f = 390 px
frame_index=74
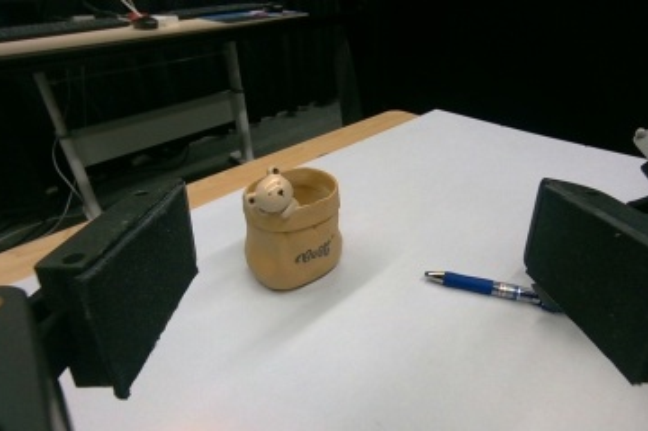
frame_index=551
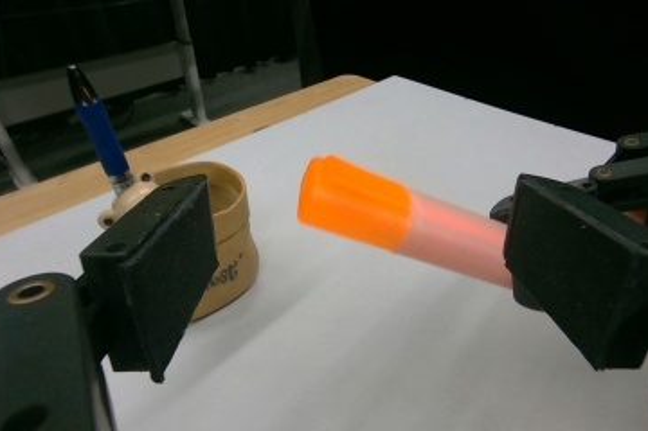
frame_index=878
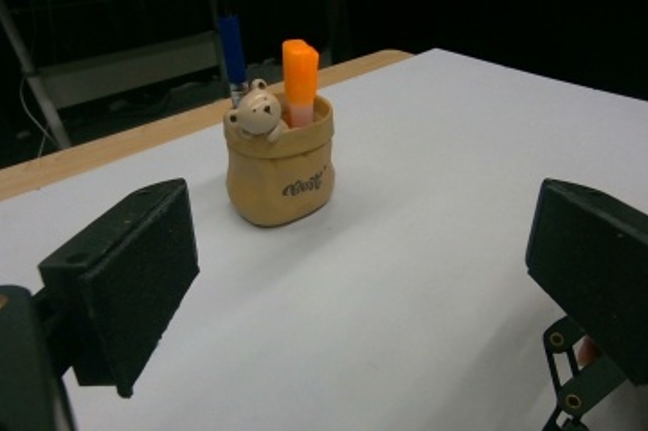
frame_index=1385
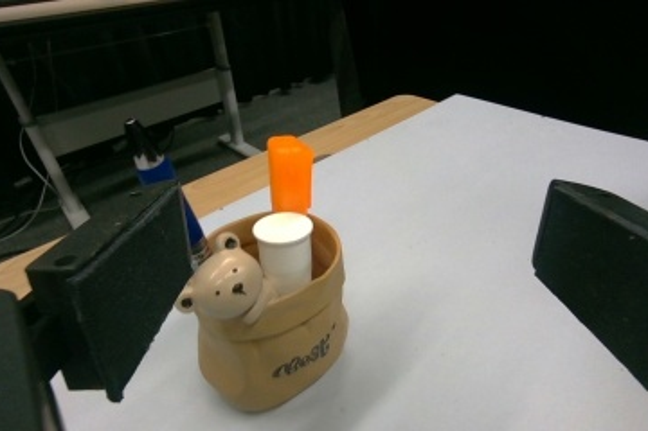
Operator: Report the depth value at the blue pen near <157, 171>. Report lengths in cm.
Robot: 13.5 cm
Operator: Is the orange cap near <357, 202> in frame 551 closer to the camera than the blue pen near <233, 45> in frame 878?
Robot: yes
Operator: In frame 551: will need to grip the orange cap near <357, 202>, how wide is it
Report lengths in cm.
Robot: 2.3 cm
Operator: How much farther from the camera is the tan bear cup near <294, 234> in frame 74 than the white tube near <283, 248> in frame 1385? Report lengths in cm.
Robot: 13.3 cm
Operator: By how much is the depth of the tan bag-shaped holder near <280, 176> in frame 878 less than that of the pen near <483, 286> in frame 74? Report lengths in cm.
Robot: 4.3 cm
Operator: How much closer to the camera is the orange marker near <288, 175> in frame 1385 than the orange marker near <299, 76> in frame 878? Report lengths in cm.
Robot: 6.3 cm
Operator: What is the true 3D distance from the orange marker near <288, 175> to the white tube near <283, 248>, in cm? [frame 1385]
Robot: 3.7 cm
